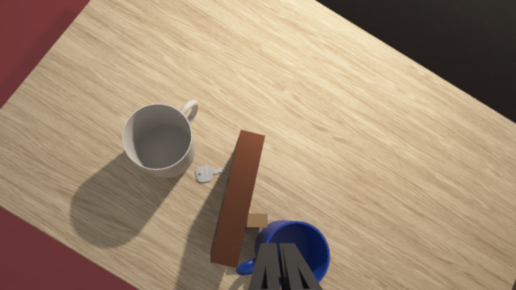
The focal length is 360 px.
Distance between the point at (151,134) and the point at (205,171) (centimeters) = 10.5 centimetres
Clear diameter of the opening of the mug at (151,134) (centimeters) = 8.7 centimetres
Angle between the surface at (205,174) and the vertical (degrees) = 90 degrees
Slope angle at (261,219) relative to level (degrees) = 0 degrees
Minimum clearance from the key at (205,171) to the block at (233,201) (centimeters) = 0.5 centimetres
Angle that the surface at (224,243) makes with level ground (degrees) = 0 degrees
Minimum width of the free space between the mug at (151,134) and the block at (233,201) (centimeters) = 5.9 centimetres
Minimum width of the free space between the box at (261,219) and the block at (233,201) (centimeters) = 0.5 centimetres
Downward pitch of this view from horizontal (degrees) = 77 degrees
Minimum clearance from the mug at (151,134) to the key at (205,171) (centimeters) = 1.2 centimetres
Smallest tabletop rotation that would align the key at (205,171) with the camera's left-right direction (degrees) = 12 degrees
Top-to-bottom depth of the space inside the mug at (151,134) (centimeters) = 10.5 centimetres
